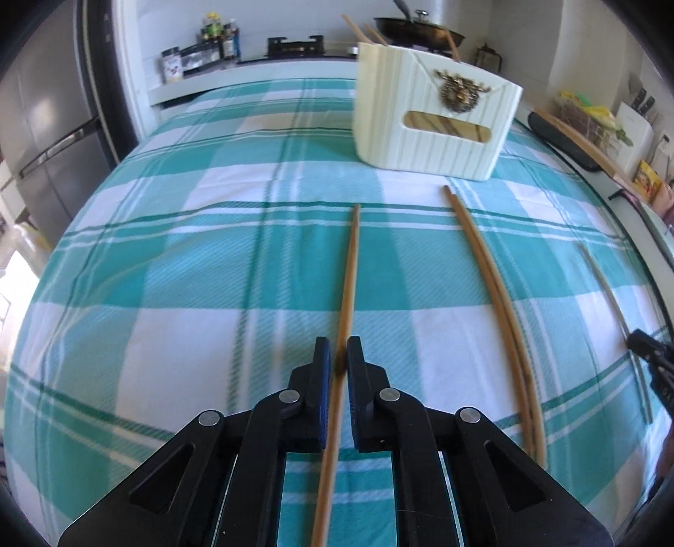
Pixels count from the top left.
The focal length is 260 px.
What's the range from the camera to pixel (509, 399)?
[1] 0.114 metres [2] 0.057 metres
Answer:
[1]
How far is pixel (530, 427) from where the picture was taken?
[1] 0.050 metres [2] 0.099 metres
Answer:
[2]
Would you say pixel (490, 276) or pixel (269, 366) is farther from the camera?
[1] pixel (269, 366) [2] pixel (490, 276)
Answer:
[2]
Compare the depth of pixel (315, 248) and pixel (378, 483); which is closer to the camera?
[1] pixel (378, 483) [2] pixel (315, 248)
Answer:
[1]
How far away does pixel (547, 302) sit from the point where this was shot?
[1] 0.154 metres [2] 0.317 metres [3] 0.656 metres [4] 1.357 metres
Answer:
[1]
